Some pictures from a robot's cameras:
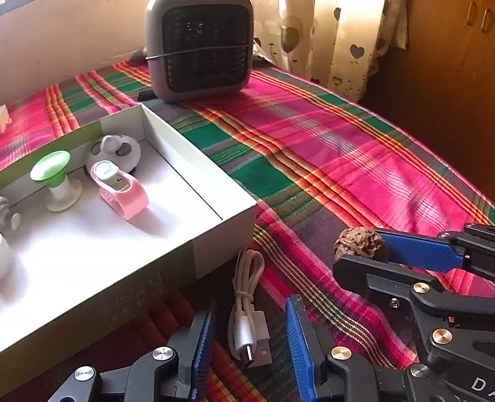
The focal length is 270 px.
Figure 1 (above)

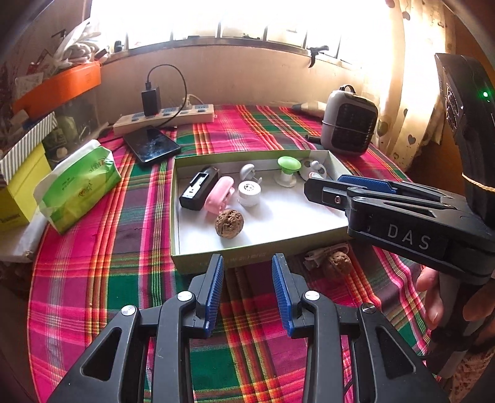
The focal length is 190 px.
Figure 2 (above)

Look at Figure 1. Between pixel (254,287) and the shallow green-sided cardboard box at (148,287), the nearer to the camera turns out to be the shallow green-sided cardboard box at (148,287).
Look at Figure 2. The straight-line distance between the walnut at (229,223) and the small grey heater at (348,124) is 0.305 meters.
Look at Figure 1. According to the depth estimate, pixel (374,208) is 0.187 meters from the camera.
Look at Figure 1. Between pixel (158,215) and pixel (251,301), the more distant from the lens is pixel (158,215).
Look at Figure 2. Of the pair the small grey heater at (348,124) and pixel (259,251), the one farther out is the small grey heater at (348,124).
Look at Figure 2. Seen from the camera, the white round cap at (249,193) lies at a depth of 0.219 meters.
